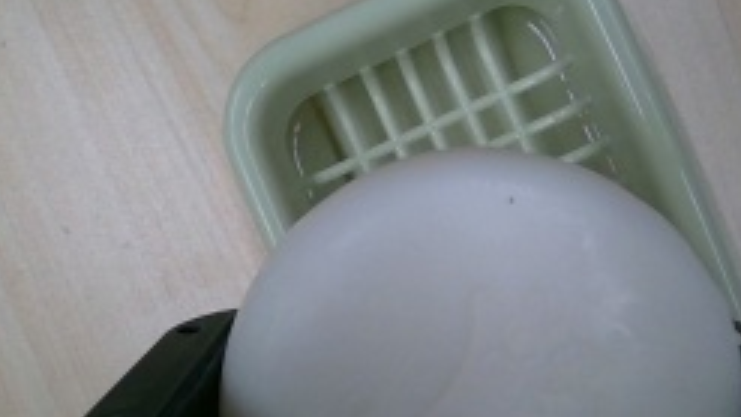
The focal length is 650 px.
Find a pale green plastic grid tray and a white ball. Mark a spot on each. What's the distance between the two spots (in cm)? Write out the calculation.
Pale green plastic grid tray: pixel (484, 55), depth ≈ 13.9 cm
White ball: pixel (484, 388), depth ≈ 7.0 cm
Gap across the image ≈ 6.3 cm
Depth gap = 13.9 − 7.0 = 6.9 cm
Distance = √(gap across the image² + depth gap²) = √(6.3² + 6.9²) = 9.3 cm
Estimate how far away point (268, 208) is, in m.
0.133
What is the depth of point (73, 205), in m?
0.170
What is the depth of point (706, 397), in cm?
7.4
